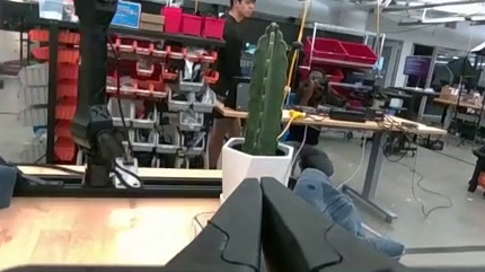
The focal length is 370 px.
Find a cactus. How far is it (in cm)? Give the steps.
Pixel: (271, 53)
Edges: (259, 154), (275, 23)
Size in the image = sqrt((275 - 259)^2 + (154 - 23)^2) = 132 px
Real size: about 24.3 cm
Depth = focal length * real size / size in the image = 370 * 24.3 / 132 = 68.1 cm
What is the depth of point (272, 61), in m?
0.661
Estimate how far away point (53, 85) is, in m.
2.436
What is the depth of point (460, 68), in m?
5.247
